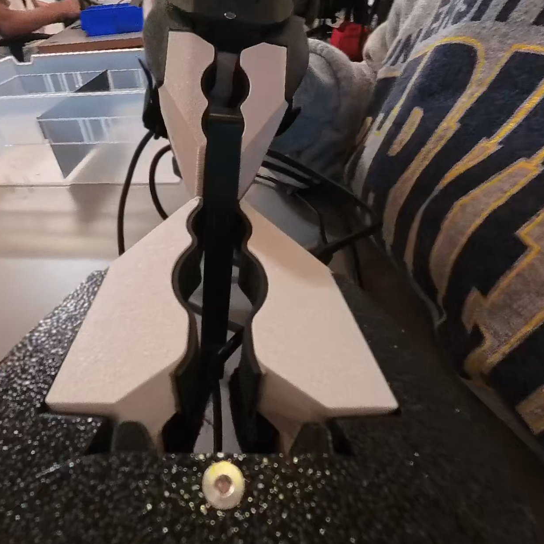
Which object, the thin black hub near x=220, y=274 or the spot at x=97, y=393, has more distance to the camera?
the thin black hub near x=220, y=274
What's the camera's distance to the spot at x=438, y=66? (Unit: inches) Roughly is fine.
About 8 in from the camera.
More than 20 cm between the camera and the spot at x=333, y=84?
yes
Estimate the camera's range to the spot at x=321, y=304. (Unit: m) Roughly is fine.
0.09 m or so.
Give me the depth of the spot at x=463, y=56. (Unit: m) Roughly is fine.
Its depth is about 0.19 m.
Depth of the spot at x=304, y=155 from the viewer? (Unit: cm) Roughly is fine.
Its depth is about 33 cm.
